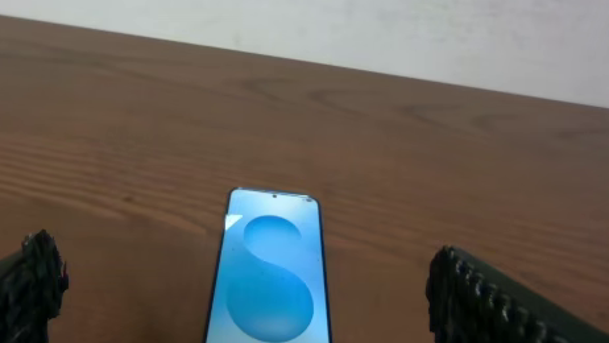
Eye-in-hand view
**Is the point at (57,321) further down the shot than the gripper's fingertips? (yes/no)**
Yes

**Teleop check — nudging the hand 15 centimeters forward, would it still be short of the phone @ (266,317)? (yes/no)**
No

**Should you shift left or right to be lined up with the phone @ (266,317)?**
right

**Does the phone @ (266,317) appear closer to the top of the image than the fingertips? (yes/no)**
No

